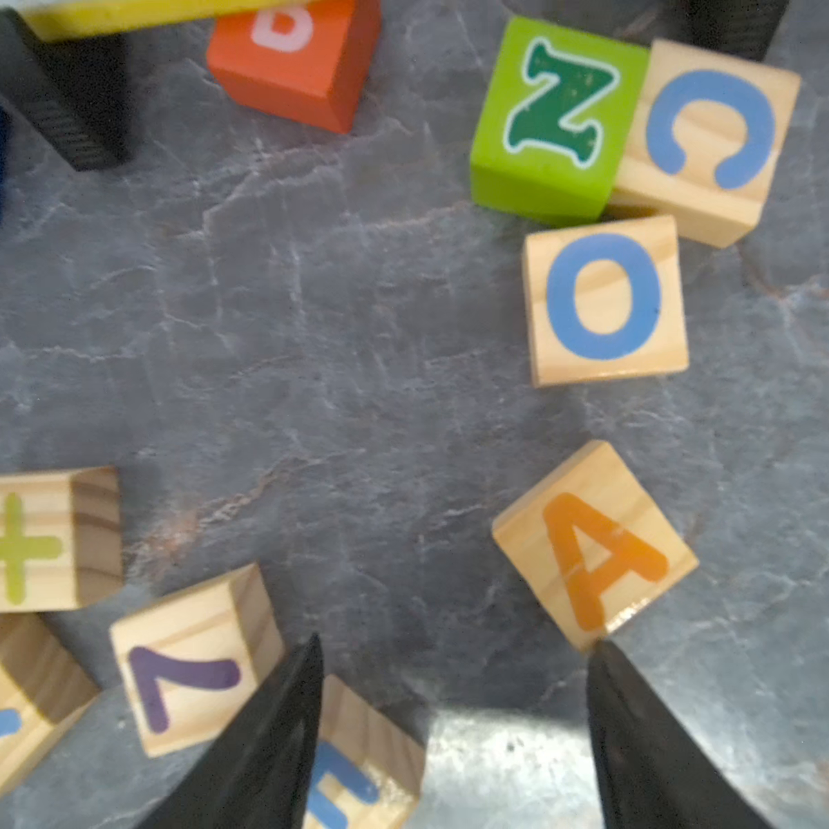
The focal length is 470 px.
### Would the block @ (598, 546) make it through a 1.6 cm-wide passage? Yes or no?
No.

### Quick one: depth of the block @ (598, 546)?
9.3 cm or so.

